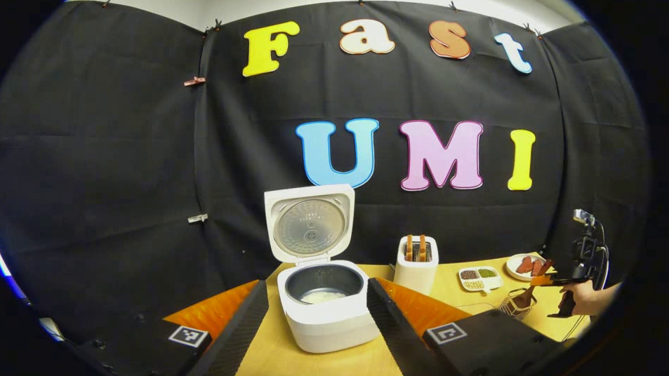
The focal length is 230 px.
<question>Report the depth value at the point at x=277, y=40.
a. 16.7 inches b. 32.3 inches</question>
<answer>b</answer>
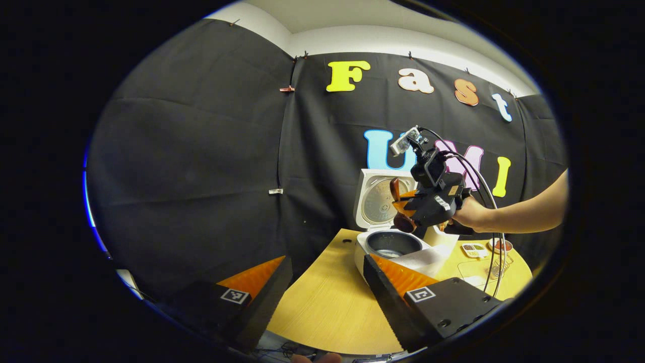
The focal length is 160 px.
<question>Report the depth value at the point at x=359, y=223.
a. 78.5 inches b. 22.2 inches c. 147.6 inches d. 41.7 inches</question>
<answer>b</answer>
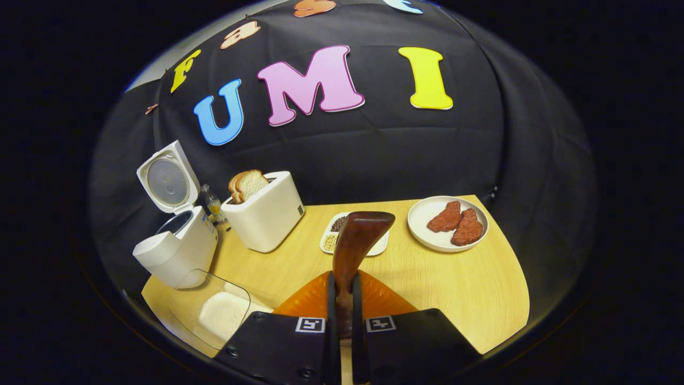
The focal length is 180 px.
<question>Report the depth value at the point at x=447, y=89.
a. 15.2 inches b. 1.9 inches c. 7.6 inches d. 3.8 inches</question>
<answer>a</answer>
